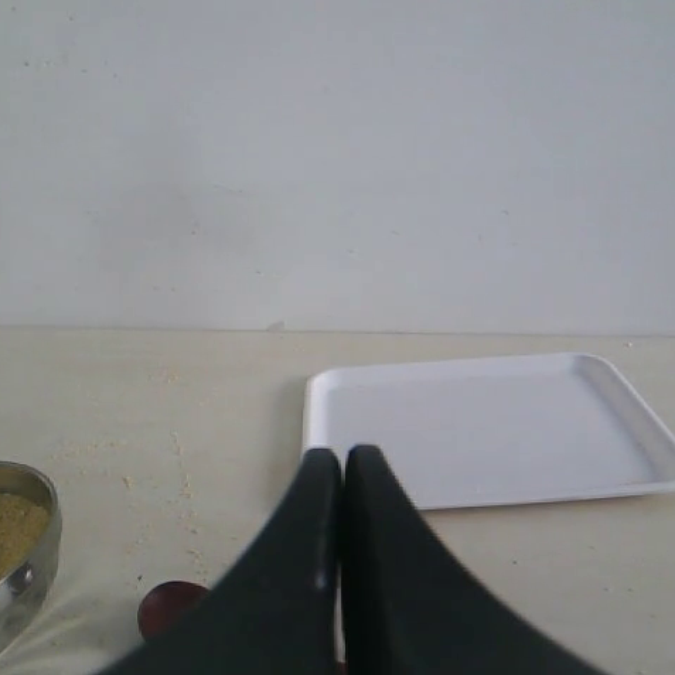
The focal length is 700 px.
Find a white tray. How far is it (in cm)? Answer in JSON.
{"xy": [508, 430], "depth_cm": 53.3}
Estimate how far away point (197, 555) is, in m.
0.432
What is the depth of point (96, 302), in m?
0.764
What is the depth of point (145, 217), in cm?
71.0
